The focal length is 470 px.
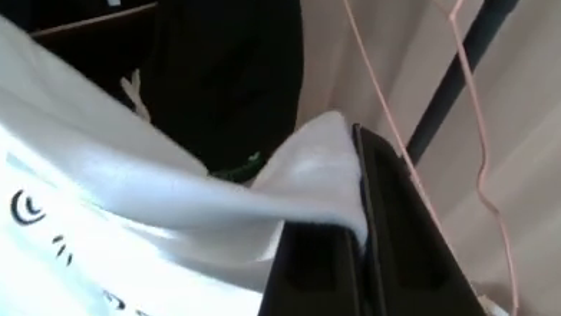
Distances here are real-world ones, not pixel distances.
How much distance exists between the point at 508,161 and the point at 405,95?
233 mm

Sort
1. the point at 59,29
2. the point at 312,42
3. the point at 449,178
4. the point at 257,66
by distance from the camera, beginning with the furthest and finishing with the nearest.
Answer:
1. the point at 449,178
2. the point at 312,42
3. the point at 257,66
4. the point at 59,29

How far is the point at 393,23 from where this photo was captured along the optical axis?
673 millimetres

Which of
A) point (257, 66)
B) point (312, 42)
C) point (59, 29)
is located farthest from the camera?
point (312, 42)

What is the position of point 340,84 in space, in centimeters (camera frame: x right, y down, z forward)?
(10.8, -13.2, 82.2)

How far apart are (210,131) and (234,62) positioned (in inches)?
4.54

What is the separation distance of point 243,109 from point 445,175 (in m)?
0.461

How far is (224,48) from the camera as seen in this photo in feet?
1.918

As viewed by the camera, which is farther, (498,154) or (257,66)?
(498,154)

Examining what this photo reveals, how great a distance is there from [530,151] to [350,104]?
322 mm

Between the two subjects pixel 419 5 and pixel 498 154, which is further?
pixel 498 154

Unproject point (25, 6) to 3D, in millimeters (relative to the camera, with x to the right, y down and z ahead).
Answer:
(-240, -143, 454)

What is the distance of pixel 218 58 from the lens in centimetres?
59.2

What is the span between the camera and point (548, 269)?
1.029 meters

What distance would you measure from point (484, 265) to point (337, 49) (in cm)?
70.4

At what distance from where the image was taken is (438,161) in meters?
0.888

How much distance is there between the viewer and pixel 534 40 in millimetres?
610

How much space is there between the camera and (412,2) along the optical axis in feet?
2.076

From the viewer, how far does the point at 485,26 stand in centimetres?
32.7

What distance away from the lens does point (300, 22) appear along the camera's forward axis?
614mm

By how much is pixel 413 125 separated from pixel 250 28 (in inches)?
14.73

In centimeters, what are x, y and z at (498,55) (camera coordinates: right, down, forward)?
(31.6, -14.9, 65.2)

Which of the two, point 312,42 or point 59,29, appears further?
point 312,42
